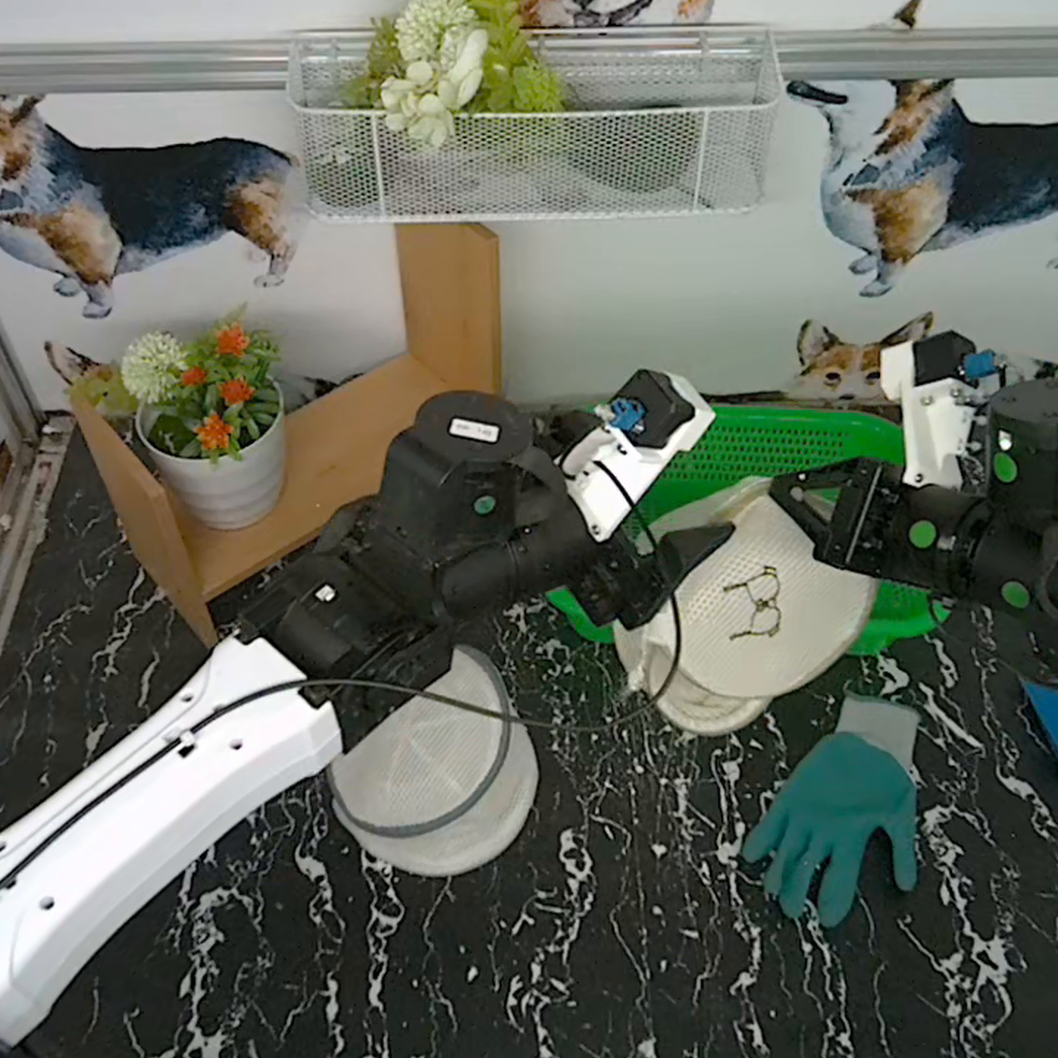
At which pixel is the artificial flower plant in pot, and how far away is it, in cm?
(209, 409), 94.2 cm
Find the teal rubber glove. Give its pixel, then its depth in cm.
(854, 783), 95.2 cm
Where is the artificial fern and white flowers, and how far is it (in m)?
(445, 55), 0.803 m
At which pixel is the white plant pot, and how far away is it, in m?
(240, 490), 0.991 m
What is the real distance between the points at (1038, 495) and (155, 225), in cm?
86.6
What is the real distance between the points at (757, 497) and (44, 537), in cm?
76.4
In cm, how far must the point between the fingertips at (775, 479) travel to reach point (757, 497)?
2.0
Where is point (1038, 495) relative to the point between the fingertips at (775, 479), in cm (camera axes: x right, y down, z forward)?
8.3, 1.2, -18.3
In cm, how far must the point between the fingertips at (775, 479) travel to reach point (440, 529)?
29.0
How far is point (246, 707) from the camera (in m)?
0.483
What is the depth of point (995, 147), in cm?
104.5
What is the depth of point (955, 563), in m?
0.599
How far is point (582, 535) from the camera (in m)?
0.597
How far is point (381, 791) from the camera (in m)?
0.860
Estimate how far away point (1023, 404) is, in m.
0.539
